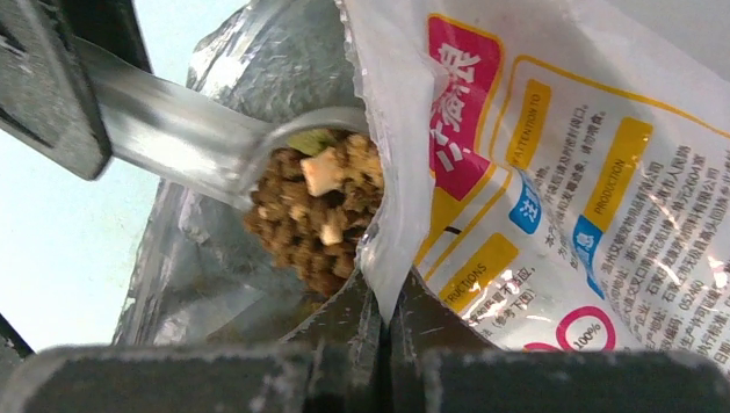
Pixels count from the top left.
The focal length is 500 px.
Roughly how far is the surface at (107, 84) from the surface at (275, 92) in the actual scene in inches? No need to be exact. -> 4 in
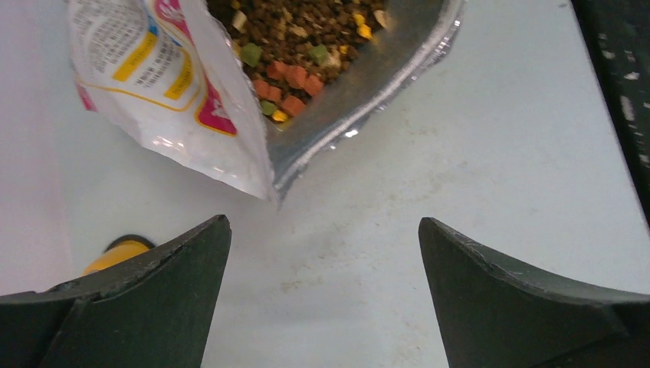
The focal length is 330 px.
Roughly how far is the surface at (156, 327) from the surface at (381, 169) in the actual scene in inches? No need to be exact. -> 8 in
